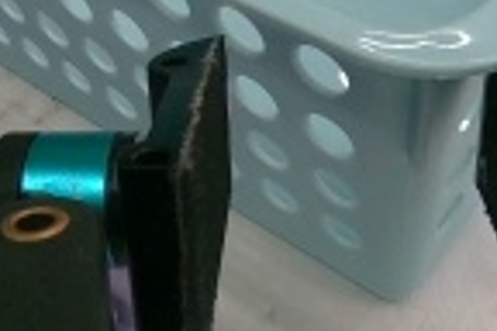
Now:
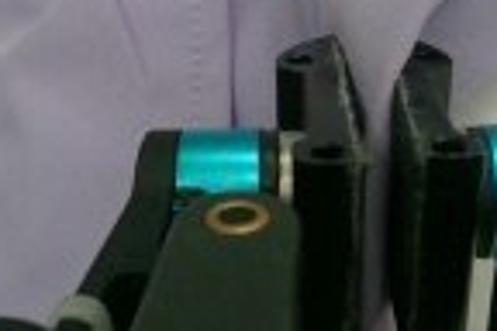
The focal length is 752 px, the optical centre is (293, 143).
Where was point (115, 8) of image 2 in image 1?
out of view
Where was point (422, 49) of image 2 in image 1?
on the gripper
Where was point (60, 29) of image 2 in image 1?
out of view
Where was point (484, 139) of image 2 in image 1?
on the gripper
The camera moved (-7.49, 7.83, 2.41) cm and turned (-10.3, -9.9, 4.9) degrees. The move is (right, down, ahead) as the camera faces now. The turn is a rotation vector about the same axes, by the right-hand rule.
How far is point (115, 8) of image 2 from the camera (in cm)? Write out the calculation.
In image 1: out of view, so can't triangulate
Estimated depth ≈ 12.6 cm
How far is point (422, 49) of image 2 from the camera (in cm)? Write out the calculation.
In image 1: it moves with the camera, so can't triangulate
Estimated depth ≈ 10.2 cm
